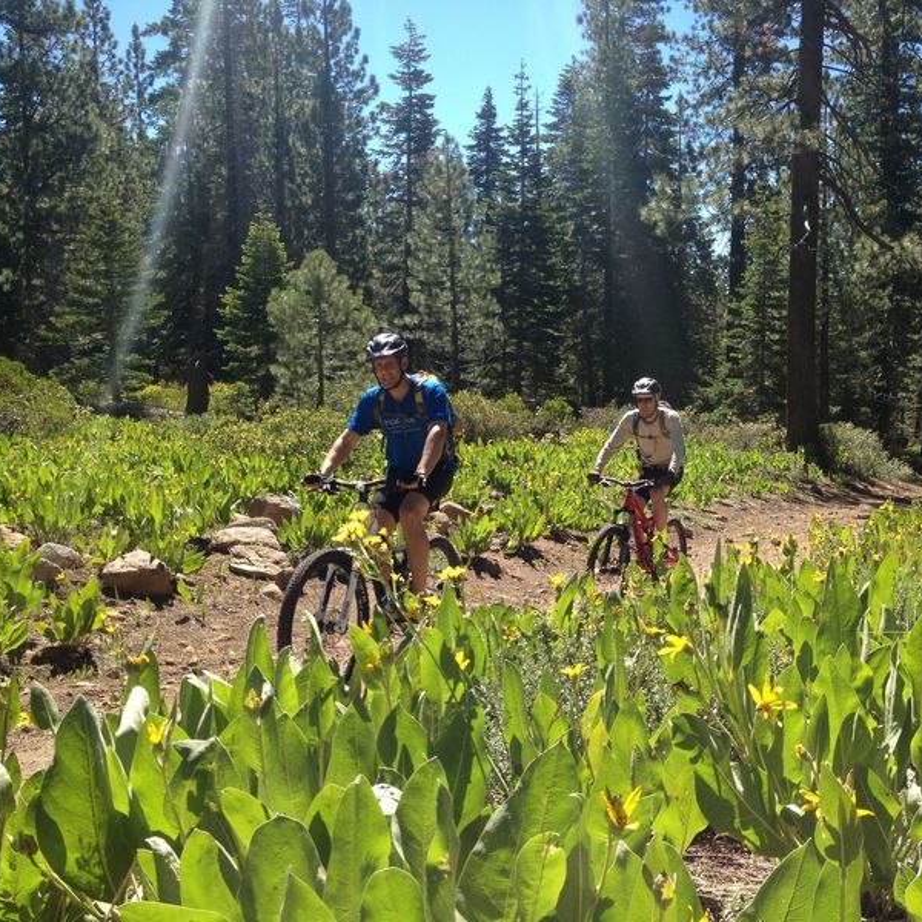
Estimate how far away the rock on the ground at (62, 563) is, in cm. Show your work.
Endpoints: (34, 564), (85, 564)
Physical size ≈ 32.8 cm
Size in the image = 85 - 34 = 51 px
Focal length ≈ 890 px
Distance = focal length × physical size / size in the image = 890 × 32.8 / 51 = 572.4 cm
